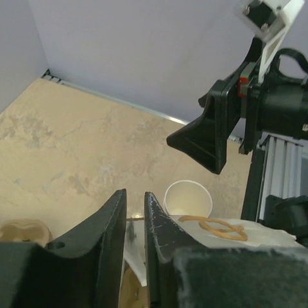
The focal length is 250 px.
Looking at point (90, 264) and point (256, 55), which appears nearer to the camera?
point (90, 264)

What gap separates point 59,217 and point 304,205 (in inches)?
19.30

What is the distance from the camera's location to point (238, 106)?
9.47 inches

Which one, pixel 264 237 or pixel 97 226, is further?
pixel 264 237

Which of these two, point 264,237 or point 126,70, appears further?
point 126,70

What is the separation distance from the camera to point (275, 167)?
666mm

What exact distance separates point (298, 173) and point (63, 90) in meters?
0.718

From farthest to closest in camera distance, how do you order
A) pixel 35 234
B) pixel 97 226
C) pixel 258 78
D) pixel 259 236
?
pixel 35 234 → pixel 259 236 → pixel 258 78 → pixel 97 226

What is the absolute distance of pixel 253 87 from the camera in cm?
22.1

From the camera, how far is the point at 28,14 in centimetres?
68.1

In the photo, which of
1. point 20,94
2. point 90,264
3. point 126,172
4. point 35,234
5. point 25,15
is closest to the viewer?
point 90,264

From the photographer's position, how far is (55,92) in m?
0.766

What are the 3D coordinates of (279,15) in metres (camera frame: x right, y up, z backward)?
(0.097, 0.107, -0.194)

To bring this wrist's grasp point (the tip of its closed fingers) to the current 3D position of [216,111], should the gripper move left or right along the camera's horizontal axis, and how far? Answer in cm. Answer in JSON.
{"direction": "right", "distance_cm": 6.6}

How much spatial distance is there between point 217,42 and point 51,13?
0.453 meters

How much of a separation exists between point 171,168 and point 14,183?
38.4 centimetres

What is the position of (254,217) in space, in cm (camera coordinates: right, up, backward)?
(23.7, -14.8, -58.8)

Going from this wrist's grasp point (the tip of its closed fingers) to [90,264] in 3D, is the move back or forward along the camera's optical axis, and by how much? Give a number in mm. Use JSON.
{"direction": "back", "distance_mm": 95}

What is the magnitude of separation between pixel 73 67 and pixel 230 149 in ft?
1.791

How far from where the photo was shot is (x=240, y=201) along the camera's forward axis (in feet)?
1.995

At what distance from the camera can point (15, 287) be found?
0.029m

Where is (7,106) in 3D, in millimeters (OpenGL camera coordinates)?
(-428, 140, -718)

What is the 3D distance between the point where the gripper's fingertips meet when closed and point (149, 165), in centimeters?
49.6

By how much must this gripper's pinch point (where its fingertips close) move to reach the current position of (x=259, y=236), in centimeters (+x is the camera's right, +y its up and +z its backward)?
(12.0, -6.0, -11.1)

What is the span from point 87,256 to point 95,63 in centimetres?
76.5

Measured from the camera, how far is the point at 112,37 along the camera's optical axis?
660 mm

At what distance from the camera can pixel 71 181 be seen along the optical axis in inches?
23.61
